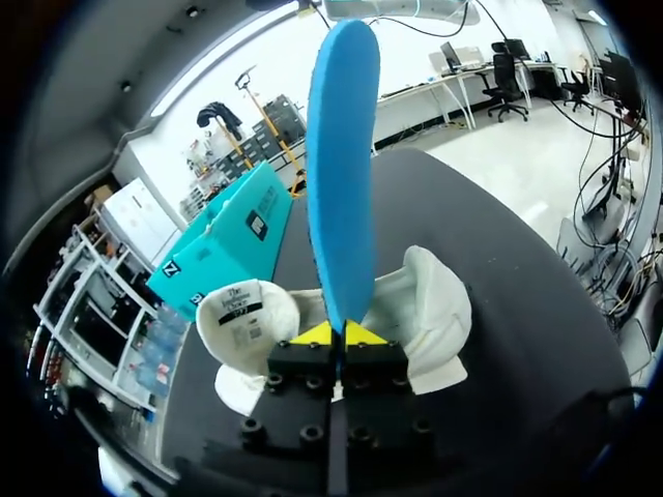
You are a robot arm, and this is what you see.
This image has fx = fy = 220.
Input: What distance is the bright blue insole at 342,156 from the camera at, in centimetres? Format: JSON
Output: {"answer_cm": 8.5}
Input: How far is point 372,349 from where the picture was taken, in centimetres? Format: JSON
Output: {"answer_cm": 8.1}
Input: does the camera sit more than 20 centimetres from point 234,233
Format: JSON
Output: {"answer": true}
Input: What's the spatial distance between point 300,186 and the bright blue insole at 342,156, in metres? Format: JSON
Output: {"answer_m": 3.041}
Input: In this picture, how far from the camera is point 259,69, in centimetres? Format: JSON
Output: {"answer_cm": 210.0}
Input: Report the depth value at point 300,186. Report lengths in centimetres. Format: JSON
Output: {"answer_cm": 298.4}
